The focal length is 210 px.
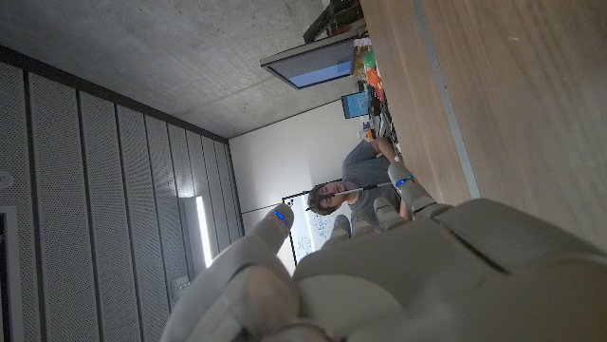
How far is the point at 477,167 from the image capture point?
208 mm

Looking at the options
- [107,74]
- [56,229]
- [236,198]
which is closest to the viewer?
[56,229]

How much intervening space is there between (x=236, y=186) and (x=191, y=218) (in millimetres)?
860

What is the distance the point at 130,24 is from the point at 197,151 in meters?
1.197

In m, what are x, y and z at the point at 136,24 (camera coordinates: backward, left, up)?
(-1.026, 0.822, 0.705)

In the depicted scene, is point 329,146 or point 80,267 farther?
point 329,146

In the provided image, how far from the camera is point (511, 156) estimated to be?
16.2 centimetres

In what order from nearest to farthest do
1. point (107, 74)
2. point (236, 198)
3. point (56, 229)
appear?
point (56, 229)
point (107, 74)
point (236, 198)

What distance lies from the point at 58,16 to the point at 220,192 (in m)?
1.604

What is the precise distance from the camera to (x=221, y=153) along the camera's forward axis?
2492 mm

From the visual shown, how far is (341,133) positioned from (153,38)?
176.8cm

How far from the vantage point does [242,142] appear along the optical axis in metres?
2.645

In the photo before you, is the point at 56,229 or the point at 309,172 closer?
the point at 56,229

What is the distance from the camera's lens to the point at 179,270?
162.9 cm

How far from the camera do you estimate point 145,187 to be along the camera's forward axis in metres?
1.520

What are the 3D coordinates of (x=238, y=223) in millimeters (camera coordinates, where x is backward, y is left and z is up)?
(-2488, 782, -459)

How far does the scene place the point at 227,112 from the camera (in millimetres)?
2059

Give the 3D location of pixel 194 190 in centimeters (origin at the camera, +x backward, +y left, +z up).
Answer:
(-196.7, 102.6, -7.7)

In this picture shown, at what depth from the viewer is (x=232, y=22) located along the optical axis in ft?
3.791

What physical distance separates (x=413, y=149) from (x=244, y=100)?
1.821 metres

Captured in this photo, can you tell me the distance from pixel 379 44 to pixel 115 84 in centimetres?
169.8

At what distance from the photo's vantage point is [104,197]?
126.0 centimetres

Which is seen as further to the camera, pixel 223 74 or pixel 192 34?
pixel 223 74
